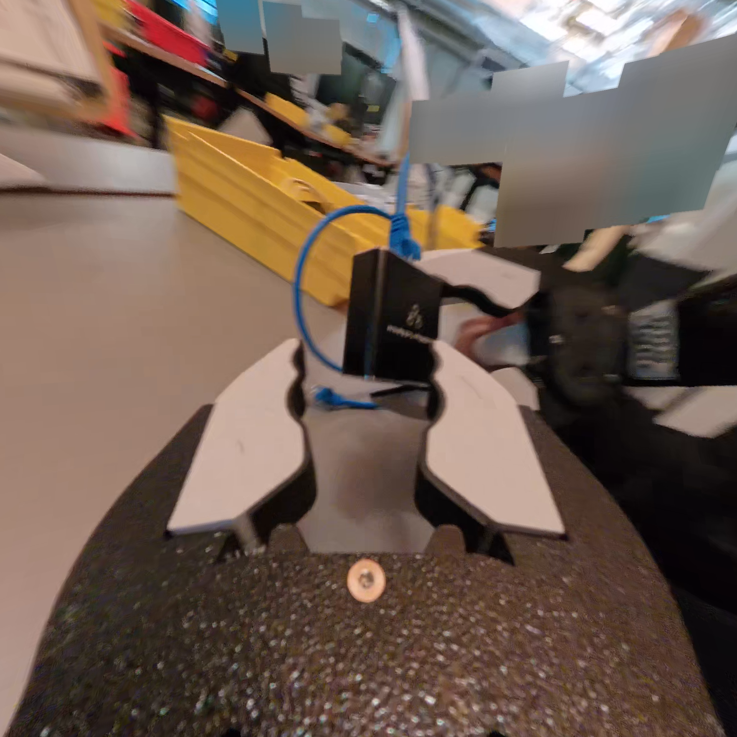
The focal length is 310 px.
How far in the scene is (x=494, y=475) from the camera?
0.070m

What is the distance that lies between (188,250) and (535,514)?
433mm

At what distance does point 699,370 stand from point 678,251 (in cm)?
436.8

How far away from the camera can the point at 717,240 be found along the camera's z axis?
9.283ft

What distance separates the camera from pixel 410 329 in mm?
142

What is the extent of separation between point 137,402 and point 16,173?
13.37 inches

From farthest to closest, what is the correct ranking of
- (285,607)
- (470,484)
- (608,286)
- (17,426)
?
(608,286), (17,426), (470,484), (285,607)

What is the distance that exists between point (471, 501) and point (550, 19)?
621.0 cm

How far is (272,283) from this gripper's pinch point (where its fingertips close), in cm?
30.2

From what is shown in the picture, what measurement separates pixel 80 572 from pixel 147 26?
96.48 inches

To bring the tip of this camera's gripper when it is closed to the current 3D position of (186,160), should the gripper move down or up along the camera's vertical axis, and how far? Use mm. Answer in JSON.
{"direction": "up", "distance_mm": 252}

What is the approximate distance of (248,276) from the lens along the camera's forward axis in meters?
0.389

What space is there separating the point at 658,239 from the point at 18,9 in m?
4.719

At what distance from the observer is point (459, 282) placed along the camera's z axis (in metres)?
0.168

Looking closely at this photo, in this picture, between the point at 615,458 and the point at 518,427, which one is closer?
the point at 518,427

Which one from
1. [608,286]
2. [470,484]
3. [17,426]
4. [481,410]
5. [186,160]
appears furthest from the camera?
[608,286]

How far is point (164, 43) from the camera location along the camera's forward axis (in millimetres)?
1544

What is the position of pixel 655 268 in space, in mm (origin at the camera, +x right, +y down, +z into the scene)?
(879, -308, 949)

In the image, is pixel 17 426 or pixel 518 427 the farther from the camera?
pixel 17 426

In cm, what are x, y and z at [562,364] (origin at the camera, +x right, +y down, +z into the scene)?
(10.9, -0.2, 17.4)

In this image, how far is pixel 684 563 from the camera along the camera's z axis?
9.02 inches

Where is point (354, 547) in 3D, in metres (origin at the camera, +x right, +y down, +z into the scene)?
(-0.009, 0.113, 0.195)

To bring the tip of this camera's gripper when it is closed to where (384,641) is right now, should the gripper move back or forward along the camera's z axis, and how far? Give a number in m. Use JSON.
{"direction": "back", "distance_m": 0.100}

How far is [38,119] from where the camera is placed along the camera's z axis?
2.124 meters

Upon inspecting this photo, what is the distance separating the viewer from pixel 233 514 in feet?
0.204

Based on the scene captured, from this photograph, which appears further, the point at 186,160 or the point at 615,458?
the point at 186,160

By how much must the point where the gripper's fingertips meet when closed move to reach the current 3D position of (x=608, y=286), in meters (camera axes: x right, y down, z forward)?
(0.771, -0.253, 0.851)
